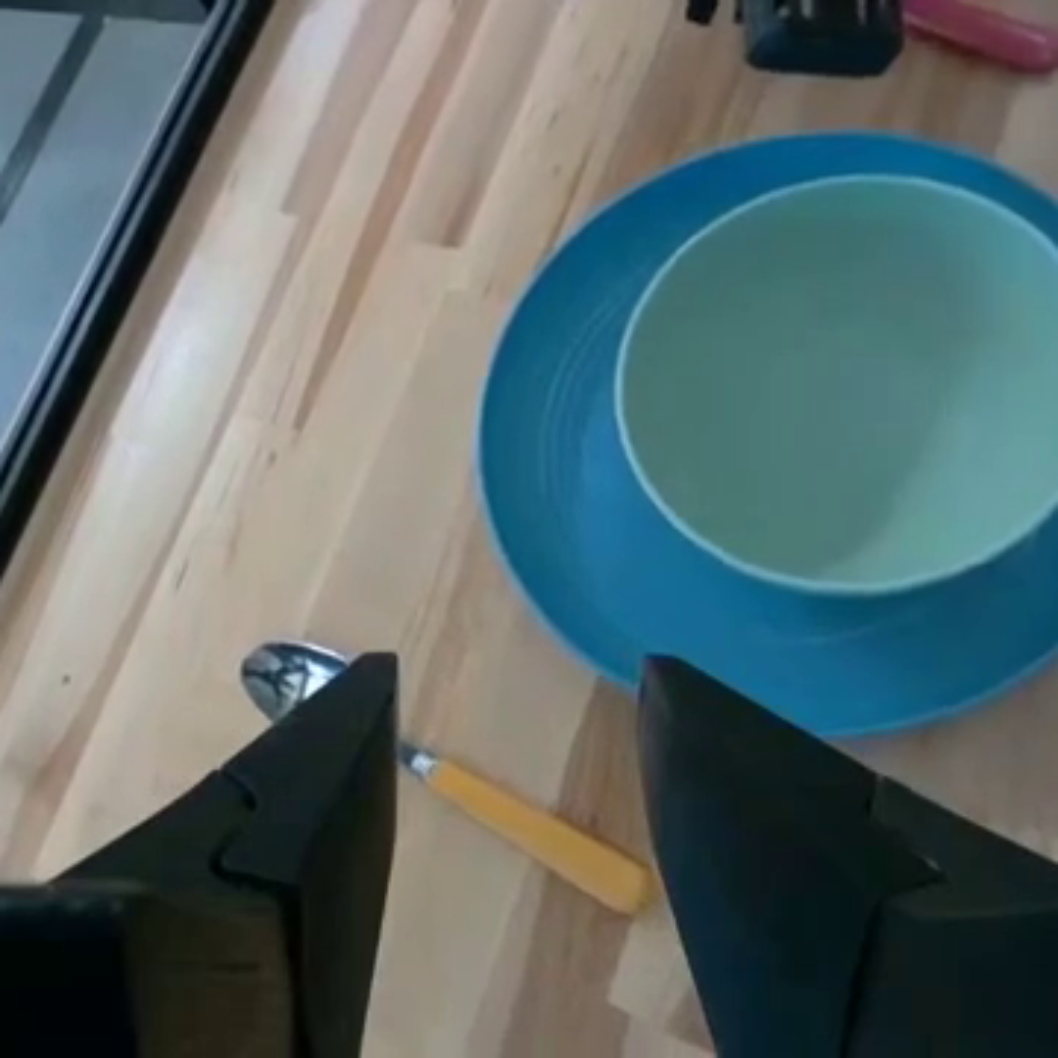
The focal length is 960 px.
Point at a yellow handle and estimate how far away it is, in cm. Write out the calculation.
Pixel: (548, 839)
Opposite edges: (431, 770), (645, 898)
Apparent size = sqrt((645 - 431)^2 + (898 - 770)^2) = 249 px
Real size ≈ 9.8 cm
Distance = focal length * real size / apparent size = 960 * 9.8 / 249 = 37.8 cm
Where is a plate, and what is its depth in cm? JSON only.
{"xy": [862, 665], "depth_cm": 33.9}
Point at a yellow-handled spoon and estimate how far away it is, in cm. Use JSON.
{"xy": [286, 671], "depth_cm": 41.5}
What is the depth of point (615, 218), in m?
0.416
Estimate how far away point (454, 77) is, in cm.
51.4
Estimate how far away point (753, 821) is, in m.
0.075
